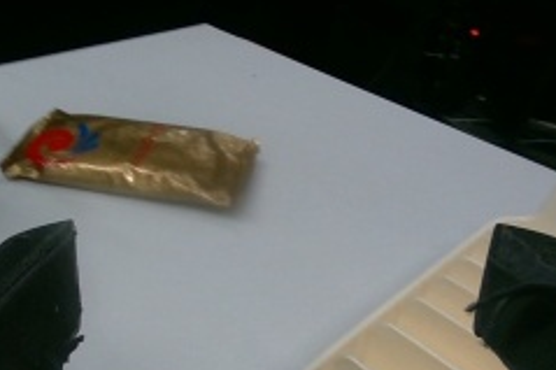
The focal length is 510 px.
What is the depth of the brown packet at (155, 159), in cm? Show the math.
Real size ~ 19.3 cm
Edge pixels: (20, 141), (250, 173)
Apparent size = sqrt((250 - 20)**2 + (173 - 141)**2) = 232 px
Depth = focal length * real size / apparent size = 510 * 19.3 / 232 = 42.4 cm
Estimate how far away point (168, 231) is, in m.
0.37
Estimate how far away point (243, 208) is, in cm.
39.5
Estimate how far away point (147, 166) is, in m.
0.39
